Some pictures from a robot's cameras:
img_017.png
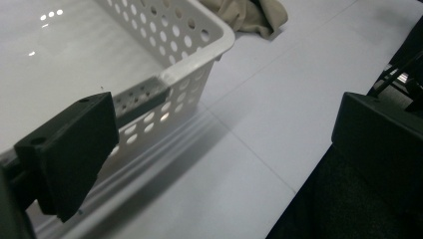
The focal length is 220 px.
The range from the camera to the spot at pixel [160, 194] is 15.9 centimetres.
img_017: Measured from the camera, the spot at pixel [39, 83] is 18.2 centimetres away.
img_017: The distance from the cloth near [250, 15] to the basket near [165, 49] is 14.1 centimetres.
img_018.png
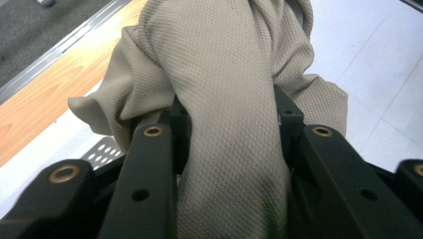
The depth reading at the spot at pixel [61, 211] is 5.1 centimetres.
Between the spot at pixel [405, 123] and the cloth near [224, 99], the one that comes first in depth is the cloth near [224, 99].
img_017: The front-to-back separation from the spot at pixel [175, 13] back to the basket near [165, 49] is 3.3 centimetres.
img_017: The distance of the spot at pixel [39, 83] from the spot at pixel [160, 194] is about 14.1 centimetres.
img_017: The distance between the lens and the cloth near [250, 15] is 27.9 centimetres.
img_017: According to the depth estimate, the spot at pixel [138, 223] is 14.7 centimetres from the camera.
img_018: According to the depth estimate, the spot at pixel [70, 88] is 36.4 centimetres from the camera.
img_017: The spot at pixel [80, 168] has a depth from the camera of 6.6 centimetres.
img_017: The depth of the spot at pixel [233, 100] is 21.7 centimetres.
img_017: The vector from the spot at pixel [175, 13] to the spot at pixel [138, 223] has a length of 15.6 centimetres.
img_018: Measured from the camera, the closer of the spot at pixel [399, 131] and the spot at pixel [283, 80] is the spot at pixel [283, 80].
